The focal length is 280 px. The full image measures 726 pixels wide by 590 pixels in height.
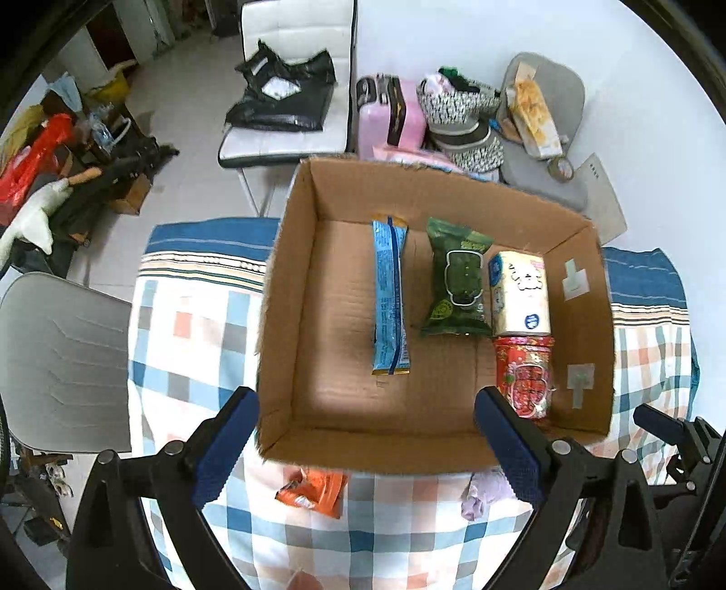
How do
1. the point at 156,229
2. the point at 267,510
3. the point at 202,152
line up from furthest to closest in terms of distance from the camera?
the point at 202,152 → the point at 156,229 → the point at 267,510

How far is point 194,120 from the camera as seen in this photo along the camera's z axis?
4.186 ft

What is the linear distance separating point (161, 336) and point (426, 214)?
33.5 cm

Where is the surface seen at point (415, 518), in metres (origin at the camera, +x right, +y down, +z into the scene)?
(0.057, 0.237, 0.243)

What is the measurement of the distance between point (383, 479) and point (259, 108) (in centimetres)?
98.2

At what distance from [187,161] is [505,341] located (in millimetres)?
1682

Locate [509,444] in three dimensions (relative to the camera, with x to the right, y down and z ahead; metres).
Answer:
(0.047, 0.046, 0.075)

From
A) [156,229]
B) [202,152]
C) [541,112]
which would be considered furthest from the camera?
[202,152]

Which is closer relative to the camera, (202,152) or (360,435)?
(360,435)

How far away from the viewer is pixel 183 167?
45.65 inches

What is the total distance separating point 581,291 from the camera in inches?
10.07

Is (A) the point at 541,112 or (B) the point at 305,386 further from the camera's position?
(A) the point at 541,112

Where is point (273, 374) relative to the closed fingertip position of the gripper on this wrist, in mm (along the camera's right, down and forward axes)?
(-70, 17, 72)

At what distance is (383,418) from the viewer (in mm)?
269

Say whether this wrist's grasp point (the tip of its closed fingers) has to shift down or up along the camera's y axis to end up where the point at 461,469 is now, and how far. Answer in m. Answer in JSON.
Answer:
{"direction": "down", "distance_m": 0.081}

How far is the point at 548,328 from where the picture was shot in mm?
259

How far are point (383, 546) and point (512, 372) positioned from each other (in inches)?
9.67

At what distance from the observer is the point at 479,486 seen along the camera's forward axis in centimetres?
25.5

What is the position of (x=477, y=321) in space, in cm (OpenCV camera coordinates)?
(11.5, 1.5, 27.1)

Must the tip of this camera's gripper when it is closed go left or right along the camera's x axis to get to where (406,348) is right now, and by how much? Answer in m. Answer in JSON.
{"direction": "right", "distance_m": 0.042}

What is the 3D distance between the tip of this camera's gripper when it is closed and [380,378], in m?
0.155

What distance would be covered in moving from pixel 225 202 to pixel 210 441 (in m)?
1.300

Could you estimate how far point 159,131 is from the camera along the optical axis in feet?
4.106

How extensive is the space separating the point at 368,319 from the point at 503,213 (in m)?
0.187

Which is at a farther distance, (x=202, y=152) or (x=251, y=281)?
(x=202, y=152)

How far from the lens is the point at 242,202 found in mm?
1110

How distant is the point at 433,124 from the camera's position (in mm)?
715
